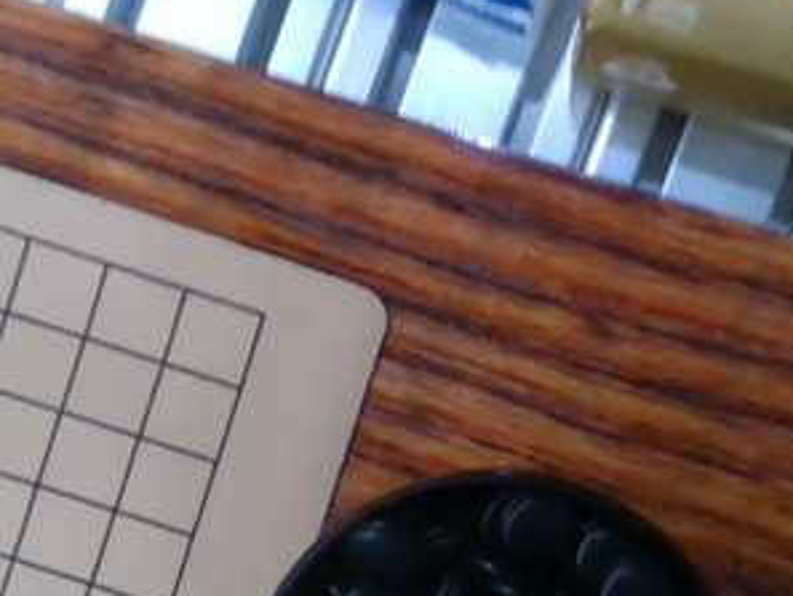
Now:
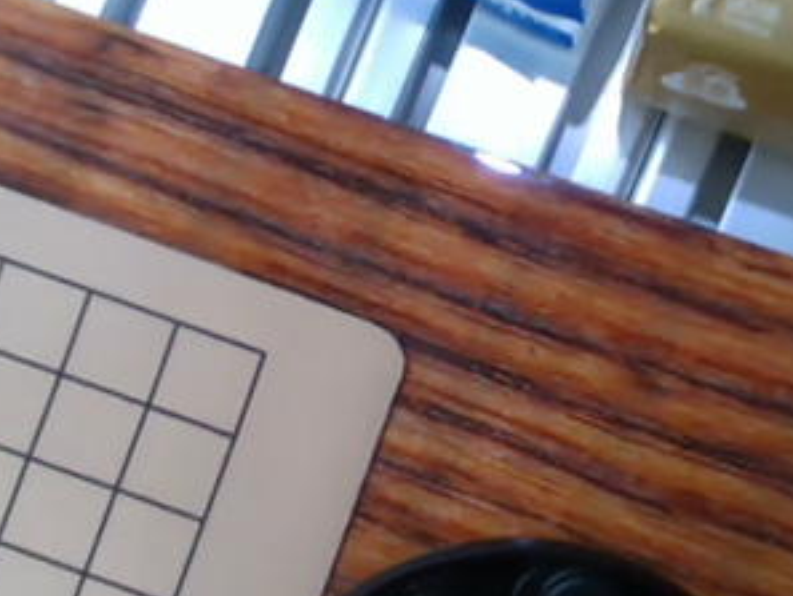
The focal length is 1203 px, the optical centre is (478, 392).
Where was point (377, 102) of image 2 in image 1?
[355, 86]
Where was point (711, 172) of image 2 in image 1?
[654, 142]
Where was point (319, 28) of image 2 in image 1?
[300, 20]
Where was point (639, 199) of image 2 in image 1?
[590, 168]
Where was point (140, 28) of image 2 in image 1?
[140, 28]
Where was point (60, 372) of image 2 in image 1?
[84, 336]
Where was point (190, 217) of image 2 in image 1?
[193, 196]
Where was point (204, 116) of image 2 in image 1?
[201, 105]
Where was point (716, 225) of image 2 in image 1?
[660, 190]
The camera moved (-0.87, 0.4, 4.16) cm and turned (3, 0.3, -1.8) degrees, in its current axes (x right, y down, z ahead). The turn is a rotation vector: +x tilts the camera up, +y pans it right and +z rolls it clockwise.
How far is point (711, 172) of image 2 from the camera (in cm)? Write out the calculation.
In image 1: (654, 142)
Lens distortion: small
Corrected for the turn = (654, 142) rotated by (-3, -0.3, 1.8) degrees = (653, 213)
Disparity in x = 653 − 711 = -58 px
Pixels from centre = 653 − 478 = 175 px
Depth = (focal length × move right − pixels from centre × move ahead) ÷ disparity = (1203 × (-0.87) − 175 × 4.16) ÷ (-58) = (-1046.61 − 728) ÷ (-58) = -1774.61 ÷ (-58) = 30.6 cm
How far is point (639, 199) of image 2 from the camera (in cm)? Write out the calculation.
In image 1: (590, 168)
Lens distortion: small
Corrected for the turn = (590, 168) rotated by (-3, -0.3, 1.8) degrees = (589, 236)
Disparity in x = 589 − 639 = -50 px
Pixels from centre = 589 − 478 = 111 px
Depth = (focal length × move right − pixels from centre × move ahead) ÷ disparity = (1203 × (-0.87) − 111 × 4.16) ÷ (-50) = (-1046.61 − 461.76) ÷ (-50) = -1508.37 ÷ (-50) = 30.2 cm
